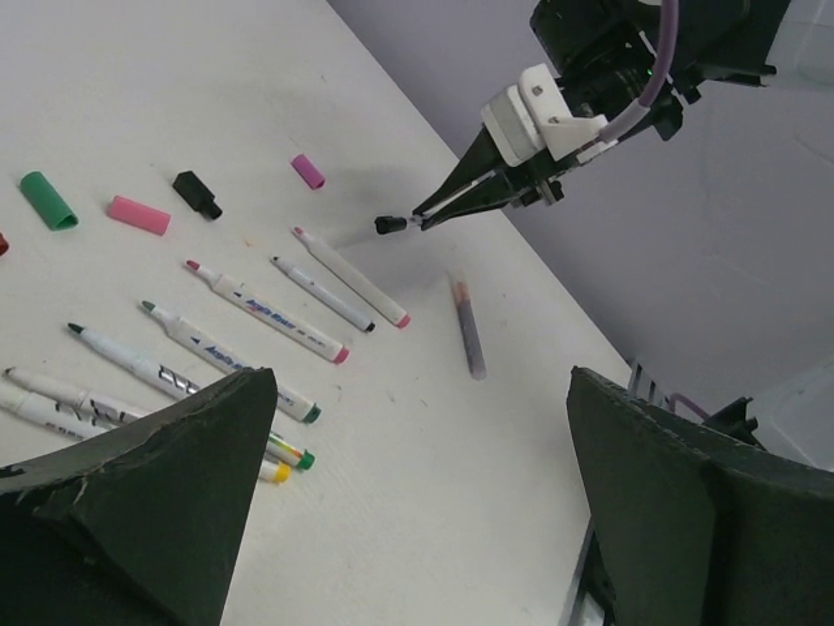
| L/R of the pink-ended pen at 459,281 w.r.t. gripper | Right |
| L/R of the slim white pen at 224,286 w.r.t. gripper | Left |
| L/R of the pink cap at 128,211 w.r.t. gripper | Left |
| remaining stroke from the fingertips to the slim white pen at 224,286 | 12.5 cm |
| forward end effector travel left to the pink-ended pen at 459,281 | 26.9 cm |
| the pink cap at 128,211 z-depth | 28.7 cm |
